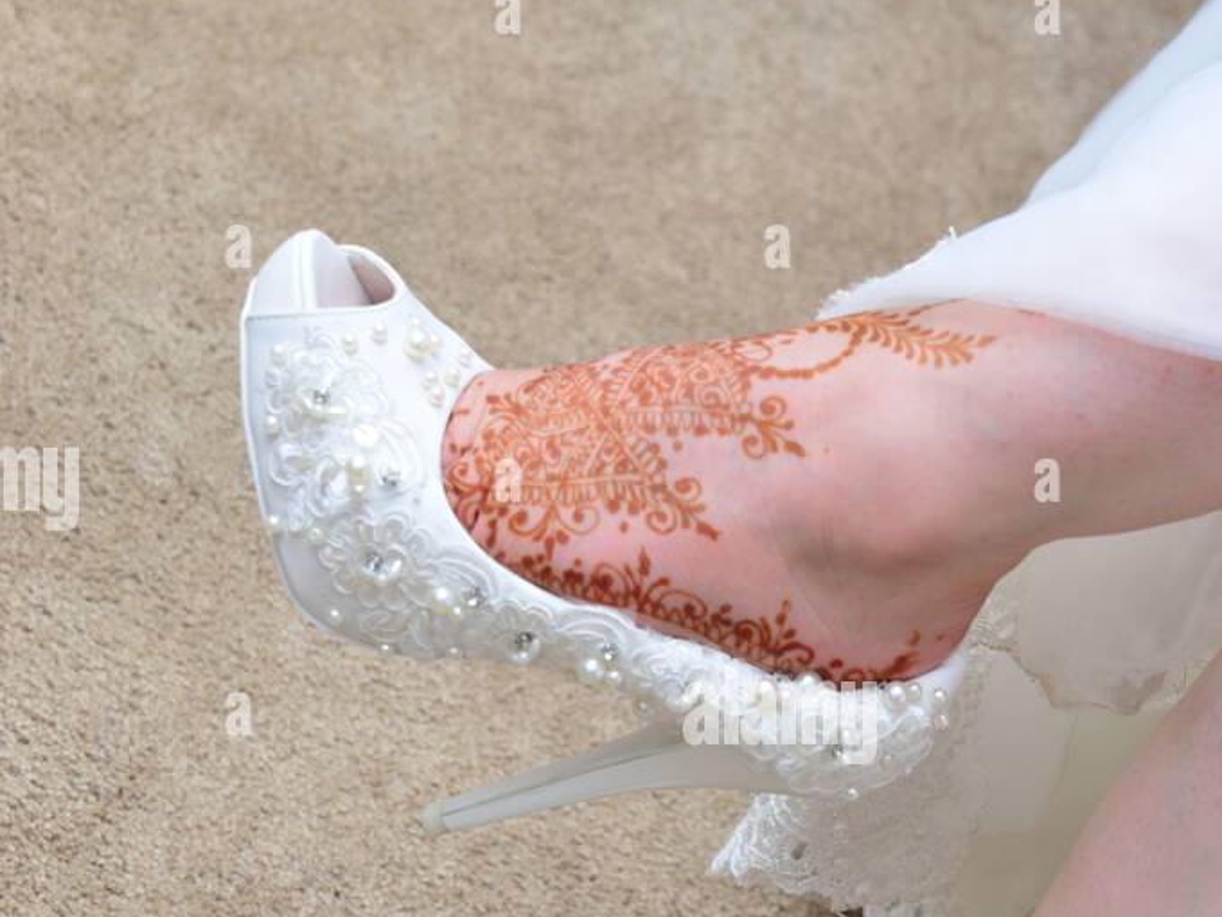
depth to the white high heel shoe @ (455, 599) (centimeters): 101
